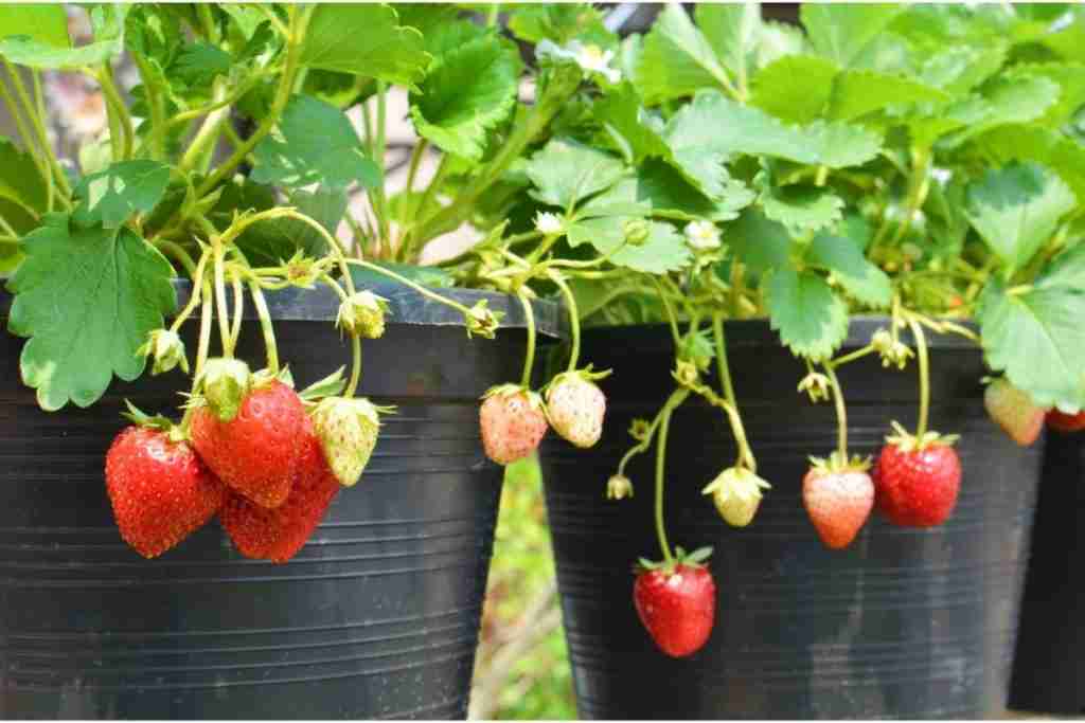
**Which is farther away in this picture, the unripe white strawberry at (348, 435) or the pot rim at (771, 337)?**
the pot rim

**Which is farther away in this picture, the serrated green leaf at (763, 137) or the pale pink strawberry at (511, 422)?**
the serrated green leaf

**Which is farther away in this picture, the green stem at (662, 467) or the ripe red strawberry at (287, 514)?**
the green stem

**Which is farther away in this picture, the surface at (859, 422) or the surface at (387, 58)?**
the surface at (859, 422)

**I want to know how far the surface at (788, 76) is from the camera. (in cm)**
99.3 centimeters

